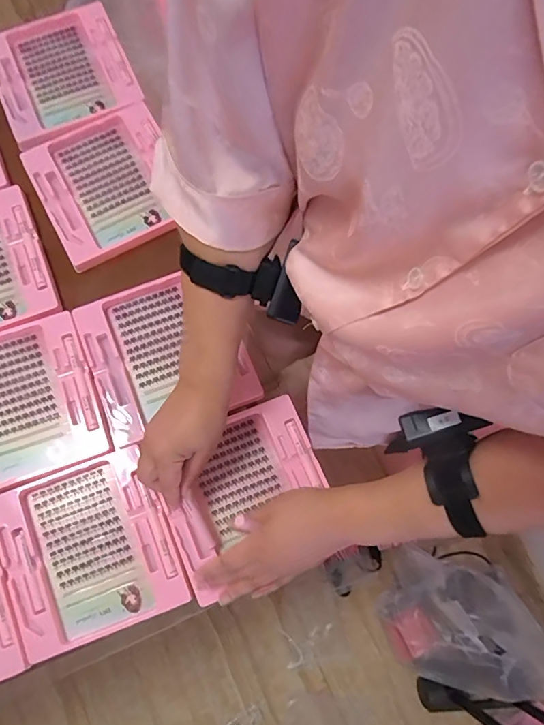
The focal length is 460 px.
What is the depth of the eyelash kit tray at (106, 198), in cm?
63.8
